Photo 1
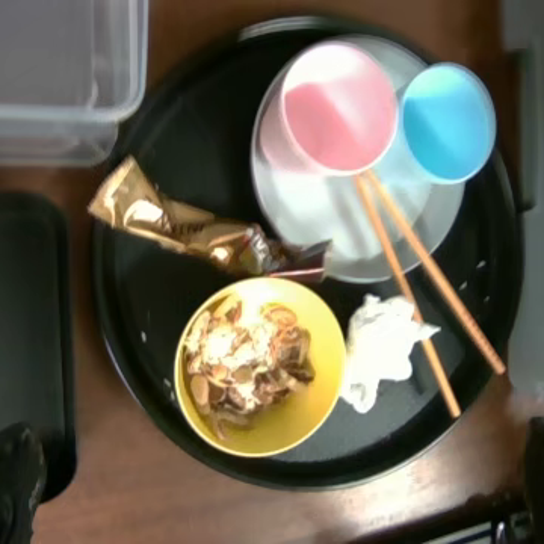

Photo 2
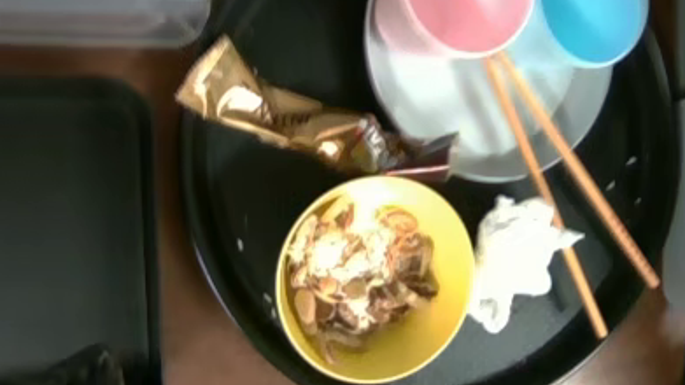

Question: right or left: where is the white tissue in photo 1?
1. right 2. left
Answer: 1.

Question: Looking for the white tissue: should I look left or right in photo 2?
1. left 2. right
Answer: 2.

